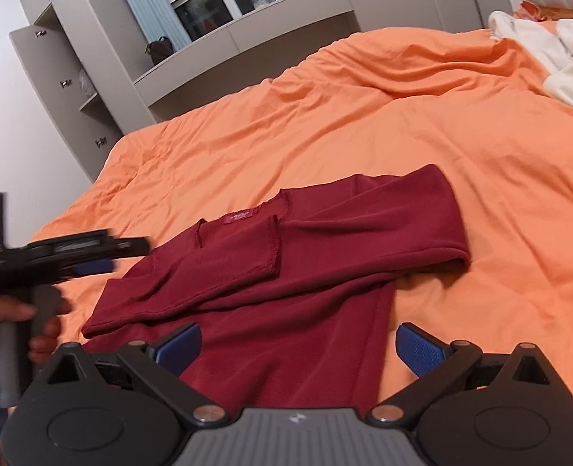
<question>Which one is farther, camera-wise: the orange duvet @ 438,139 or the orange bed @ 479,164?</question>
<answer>The orange duvet.</answer>
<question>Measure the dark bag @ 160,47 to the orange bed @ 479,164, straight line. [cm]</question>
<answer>Roughly 211.2 cm.</answer>
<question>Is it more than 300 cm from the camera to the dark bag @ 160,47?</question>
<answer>Nope.</answer>
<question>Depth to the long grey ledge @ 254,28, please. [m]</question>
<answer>Roughly 1.409 m.</answer>
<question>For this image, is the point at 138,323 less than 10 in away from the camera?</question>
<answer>Nope.</answer>
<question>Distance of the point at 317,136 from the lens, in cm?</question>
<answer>Roughly 60.5 cm.</answer>
